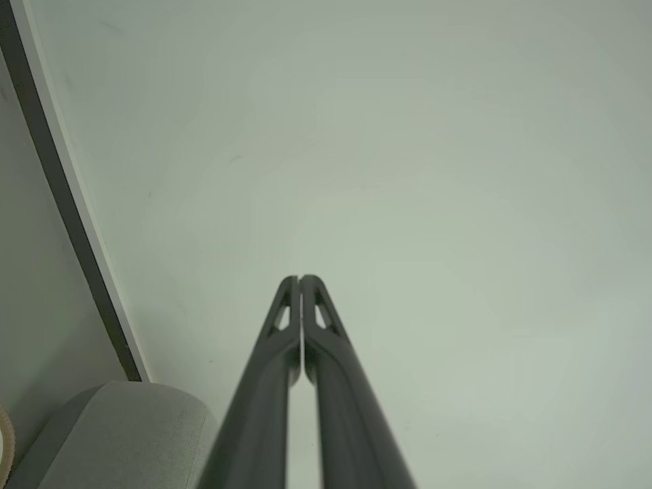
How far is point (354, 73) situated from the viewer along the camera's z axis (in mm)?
554

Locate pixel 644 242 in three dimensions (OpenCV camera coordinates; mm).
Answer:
(667, -5, 733)

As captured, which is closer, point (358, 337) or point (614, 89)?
point (614, 89)

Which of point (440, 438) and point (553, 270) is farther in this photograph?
point (440, 438)

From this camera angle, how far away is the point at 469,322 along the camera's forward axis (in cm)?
83.8

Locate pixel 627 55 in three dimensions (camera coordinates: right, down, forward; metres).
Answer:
(0.482, -0.302, 0.559)

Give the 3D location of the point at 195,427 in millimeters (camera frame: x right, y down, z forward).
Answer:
(-244, 344, 585)

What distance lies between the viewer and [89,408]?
56.0 cm

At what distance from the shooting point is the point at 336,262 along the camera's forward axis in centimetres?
73.1

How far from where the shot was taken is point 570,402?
102.1cm

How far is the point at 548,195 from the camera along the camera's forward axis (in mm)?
677

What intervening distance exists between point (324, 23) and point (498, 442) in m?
1.310

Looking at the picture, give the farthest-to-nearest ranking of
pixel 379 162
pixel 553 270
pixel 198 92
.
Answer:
pixel 553 270
pixel 379 162
pixel 198 92

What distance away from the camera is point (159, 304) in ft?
2.507

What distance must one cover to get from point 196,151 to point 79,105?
213 mm

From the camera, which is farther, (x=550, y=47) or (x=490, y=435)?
(x=490, y=435)

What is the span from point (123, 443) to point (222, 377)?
0.395 m

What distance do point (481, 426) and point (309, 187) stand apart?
38.20 inches

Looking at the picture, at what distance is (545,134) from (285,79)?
463 mm

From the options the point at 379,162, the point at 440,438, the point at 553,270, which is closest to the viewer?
the point at 379,162

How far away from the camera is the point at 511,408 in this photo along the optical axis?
102.7 cm

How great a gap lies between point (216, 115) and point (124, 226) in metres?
0.311

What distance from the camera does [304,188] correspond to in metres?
0.643
